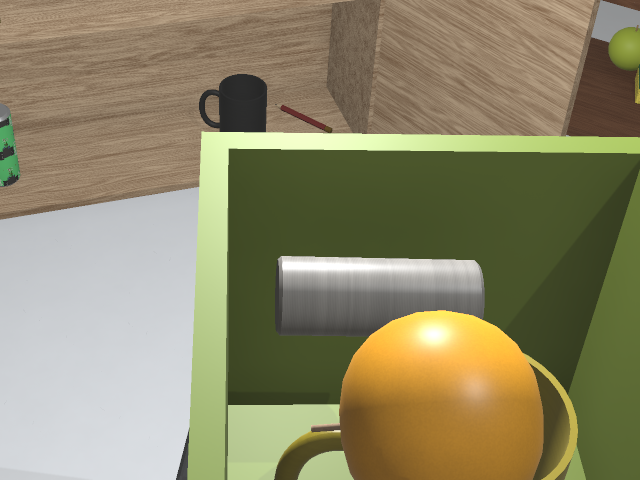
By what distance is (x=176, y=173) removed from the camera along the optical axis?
6.061ft

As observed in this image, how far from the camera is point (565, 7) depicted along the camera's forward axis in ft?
4.779

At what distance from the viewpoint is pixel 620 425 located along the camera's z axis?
1.657 ft

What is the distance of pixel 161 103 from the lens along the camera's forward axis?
6.439 feet

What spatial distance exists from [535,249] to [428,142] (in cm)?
7.9

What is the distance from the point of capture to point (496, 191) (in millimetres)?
487

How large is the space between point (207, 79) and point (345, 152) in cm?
152.7

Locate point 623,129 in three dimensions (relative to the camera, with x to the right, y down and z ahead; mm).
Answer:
(440, -160, 1620)

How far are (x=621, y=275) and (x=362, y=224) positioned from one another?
12.0 centimetres

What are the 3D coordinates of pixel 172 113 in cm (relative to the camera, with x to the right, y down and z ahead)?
(-26.0, -22.3, 196.9)

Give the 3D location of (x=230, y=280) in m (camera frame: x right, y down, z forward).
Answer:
(-0.041, 0.019, 0.515)

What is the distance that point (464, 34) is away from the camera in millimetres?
1618

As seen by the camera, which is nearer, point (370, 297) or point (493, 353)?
point (493, 353)

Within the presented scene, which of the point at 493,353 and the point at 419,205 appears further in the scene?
the point at 419,205

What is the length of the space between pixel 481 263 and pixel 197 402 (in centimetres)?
19.5

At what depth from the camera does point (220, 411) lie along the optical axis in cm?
36.1

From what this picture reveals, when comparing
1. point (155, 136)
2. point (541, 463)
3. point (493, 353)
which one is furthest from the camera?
point (155, 136)

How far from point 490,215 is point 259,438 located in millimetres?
167

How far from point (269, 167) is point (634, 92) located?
133.3 centimetres

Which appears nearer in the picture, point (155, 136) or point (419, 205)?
point (419, 205)

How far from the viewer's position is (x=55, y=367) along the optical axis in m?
1.543

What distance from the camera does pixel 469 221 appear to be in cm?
49.8

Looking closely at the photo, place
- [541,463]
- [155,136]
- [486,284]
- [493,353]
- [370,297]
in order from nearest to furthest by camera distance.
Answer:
[493,353] → [370,297] → [541,463] → [486,284] → [155,136]
